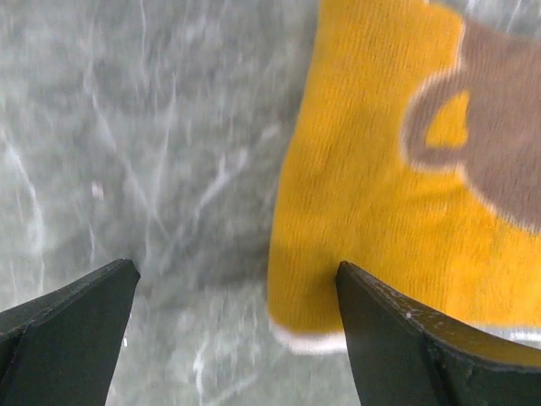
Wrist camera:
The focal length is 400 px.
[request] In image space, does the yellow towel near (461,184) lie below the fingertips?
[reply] No.
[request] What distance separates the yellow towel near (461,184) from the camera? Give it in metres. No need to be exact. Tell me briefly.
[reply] About 0.15 m.
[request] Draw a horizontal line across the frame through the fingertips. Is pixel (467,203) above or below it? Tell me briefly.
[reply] Pixel (467,203) appears above the fingertips in the frame.
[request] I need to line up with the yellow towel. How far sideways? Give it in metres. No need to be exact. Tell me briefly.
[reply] 0.09 m right to line up with the yellow towel.
